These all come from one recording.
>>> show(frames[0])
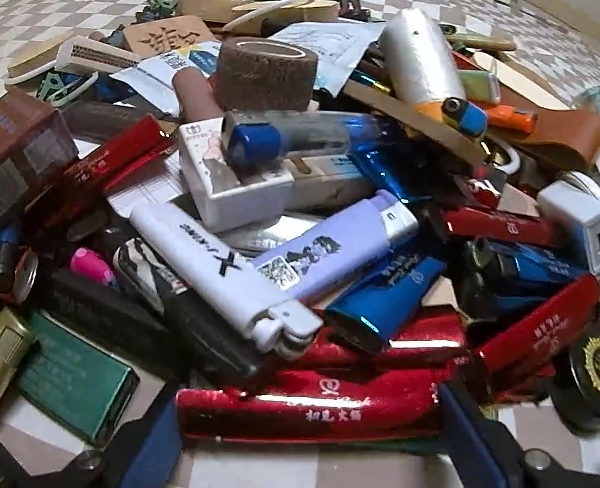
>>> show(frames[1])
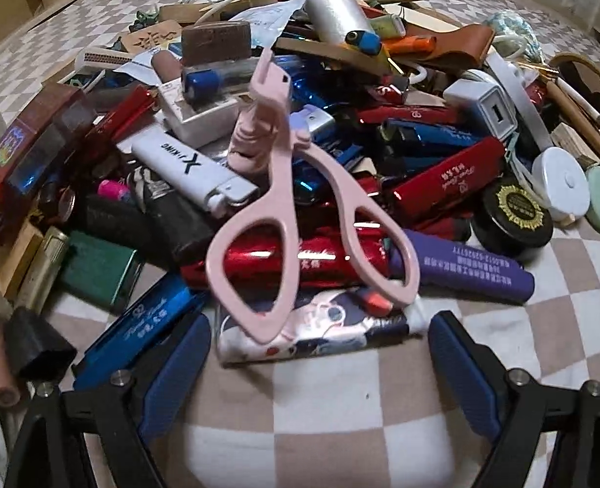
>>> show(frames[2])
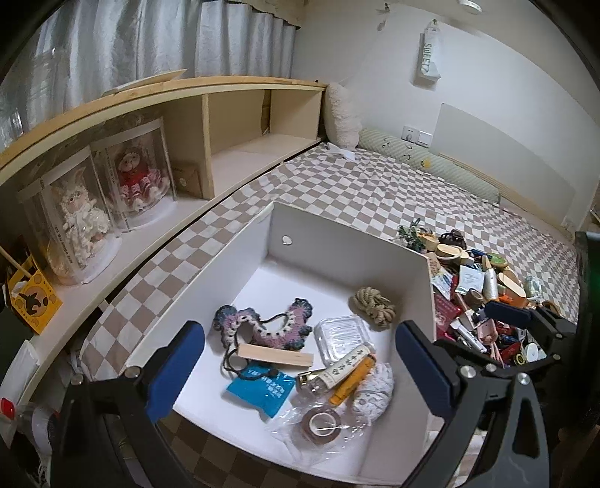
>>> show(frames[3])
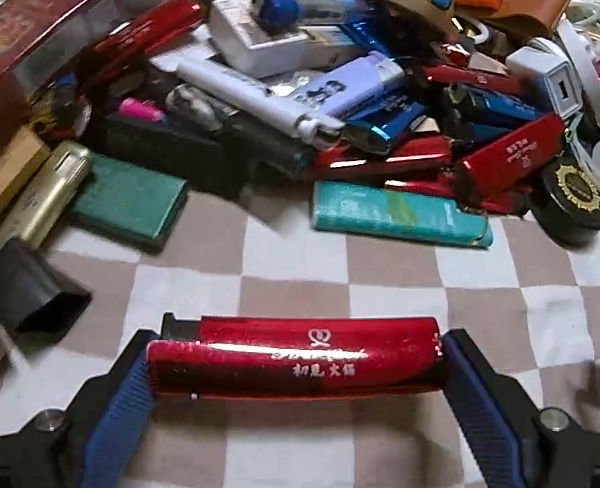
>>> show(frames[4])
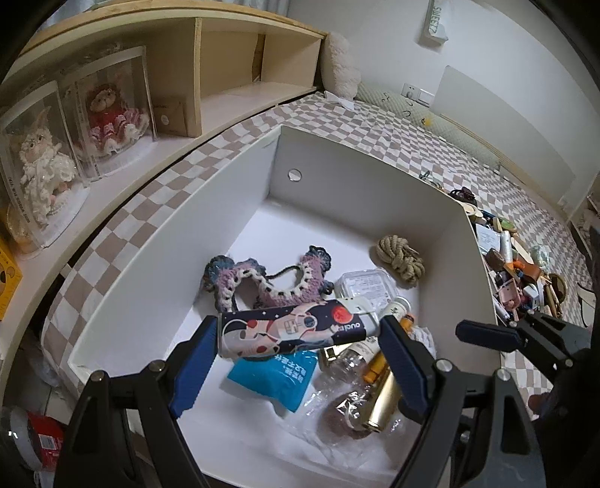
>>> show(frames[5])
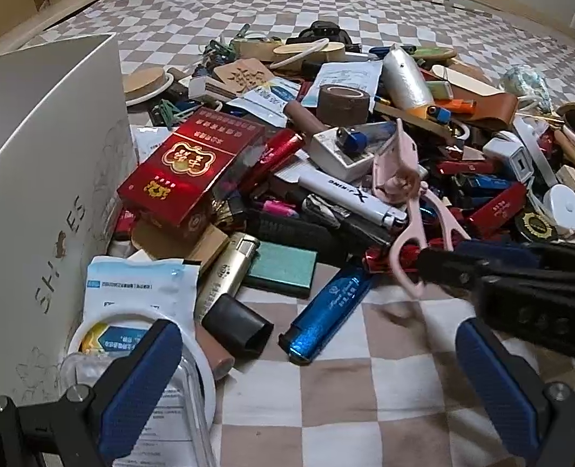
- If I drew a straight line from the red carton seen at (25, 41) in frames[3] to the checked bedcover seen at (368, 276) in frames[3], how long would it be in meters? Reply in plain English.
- The distance is about 0.162 m.
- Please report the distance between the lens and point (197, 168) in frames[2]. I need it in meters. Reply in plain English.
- Its depth is about 0.449 m.
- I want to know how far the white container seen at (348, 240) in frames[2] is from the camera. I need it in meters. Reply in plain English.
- The camera is 0.348 m from the white container seen at (348, 240) in frames[2].
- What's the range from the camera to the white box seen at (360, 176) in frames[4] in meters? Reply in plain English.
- The camera is 0.270 m from the white box seen at (360, 176) in frames[4].
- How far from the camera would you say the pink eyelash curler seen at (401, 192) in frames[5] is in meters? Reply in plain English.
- Maybe 0.210 m.
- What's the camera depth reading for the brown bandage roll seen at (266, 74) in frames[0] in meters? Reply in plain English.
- The depth is 0.129 m.
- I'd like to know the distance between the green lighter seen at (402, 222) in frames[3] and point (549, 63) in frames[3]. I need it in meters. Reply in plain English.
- Around 0.144 m.
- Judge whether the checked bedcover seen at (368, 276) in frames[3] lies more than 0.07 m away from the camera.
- Yes.
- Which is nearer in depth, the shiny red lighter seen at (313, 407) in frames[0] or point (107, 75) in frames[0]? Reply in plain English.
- That's the shiny red lighter seen at (313, 407) in frames[0].
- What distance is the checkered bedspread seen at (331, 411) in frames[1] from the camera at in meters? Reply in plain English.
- Maybe 0.096 m.
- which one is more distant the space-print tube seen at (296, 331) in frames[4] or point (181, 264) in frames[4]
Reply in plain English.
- It would be point (181, 264) in frames[4].
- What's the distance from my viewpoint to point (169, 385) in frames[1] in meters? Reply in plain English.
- The depth is 0.077 m.
